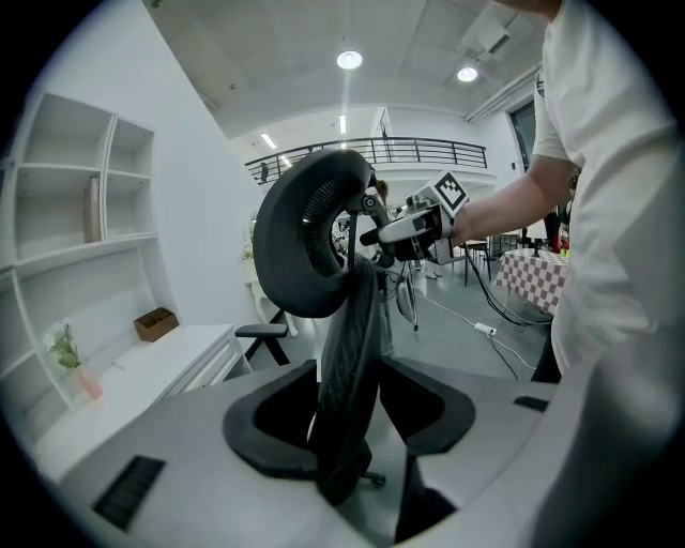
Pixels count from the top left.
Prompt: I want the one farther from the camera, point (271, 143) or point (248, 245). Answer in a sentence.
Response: From the camera's viewpoint, the farther of point (271, 143) and point (248, 245) is point (271, 143).

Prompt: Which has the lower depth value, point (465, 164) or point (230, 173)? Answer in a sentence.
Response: In the depth comparison of point (465, 164) and point (230, 173), the closer one is point (230, 173).

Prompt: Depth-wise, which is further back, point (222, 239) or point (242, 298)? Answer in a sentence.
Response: Between point (242, 298) and point (222, 239), the one that lies farther from the camera is point (242, 298).

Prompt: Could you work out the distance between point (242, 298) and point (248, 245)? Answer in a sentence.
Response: Between point (242, 298) and point (248, 245), the distance is 0.66 meters.

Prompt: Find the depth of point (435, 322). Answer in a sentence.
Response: The distance from the camera to point (435, 322) is 1.72 meters.

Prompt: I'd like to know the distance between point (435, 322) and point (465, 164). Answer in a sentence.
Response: The straight-line distance between point (435, 322) and point (465, 164) is 5.26 meters.

